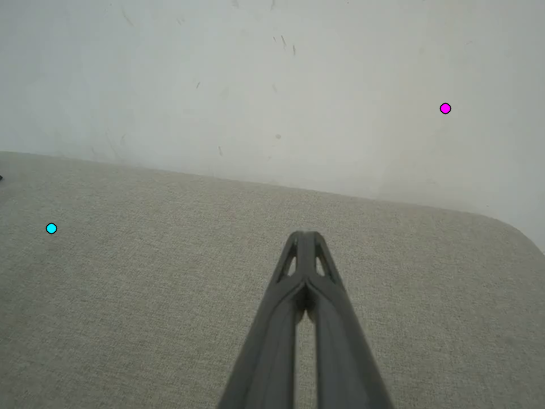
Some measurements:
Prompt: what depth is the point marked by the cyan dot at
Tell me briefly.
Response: Estimated at 35.3 centimeters.

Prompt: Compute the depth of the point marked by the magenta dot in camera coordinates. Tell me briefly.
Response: Approximately 44.3 centimeters.

